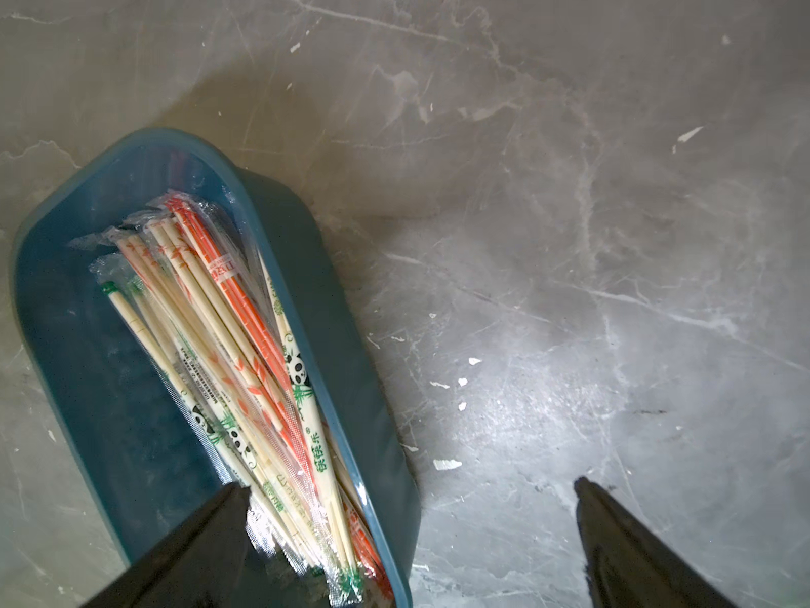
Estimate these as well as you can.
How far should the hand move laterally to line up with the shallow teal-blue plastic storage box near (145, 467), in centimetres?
Estimate: 14.7 cm to the left.
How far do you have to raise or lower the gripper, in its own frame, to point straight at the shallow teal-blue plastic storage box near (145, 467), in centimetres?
The gripper should go 7.8 cm down.
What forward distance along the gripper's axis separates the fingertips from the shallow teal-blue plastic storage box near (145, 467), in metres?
Looks like 0.073 m.
